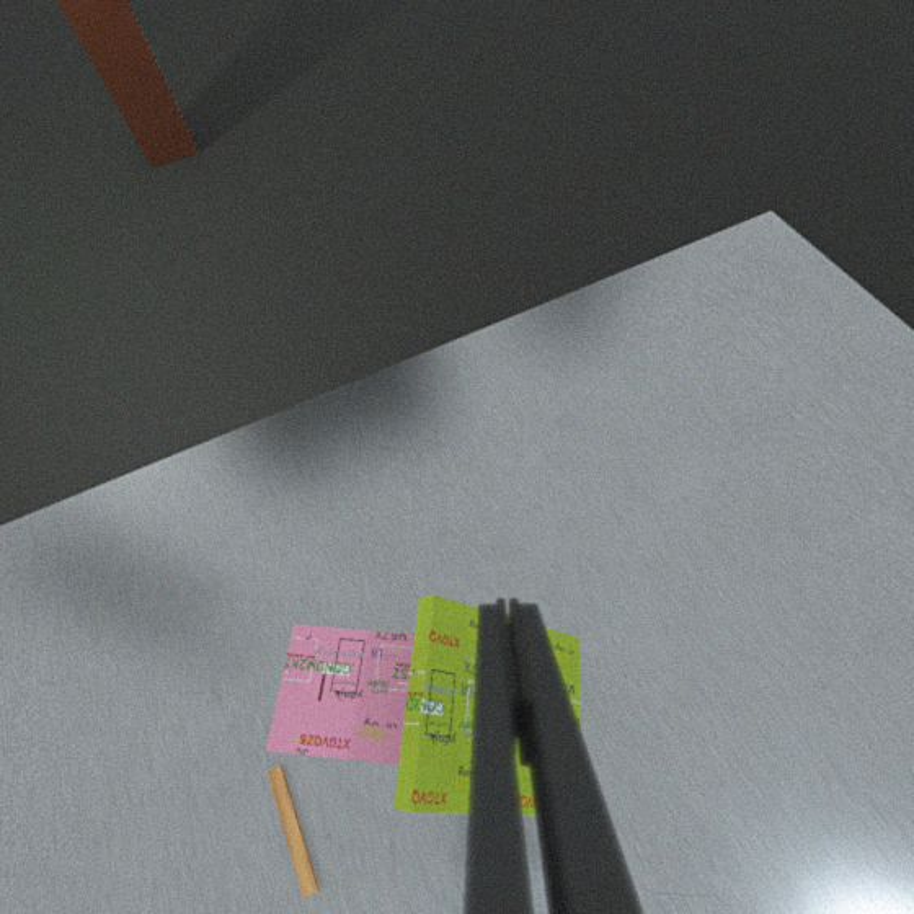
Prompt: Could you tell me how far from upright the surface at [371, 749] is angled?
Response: Roughly 90 degrees.

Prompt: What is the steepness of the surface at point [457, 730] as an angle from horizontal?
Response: Roughly 43 degrees.

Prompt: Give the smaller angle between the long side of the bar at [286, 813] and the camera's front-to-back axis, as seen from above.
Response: Roughly 22 degrees.

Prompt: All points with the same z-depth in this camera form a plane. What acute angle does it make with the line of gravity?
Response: Roughly 61 degrees.

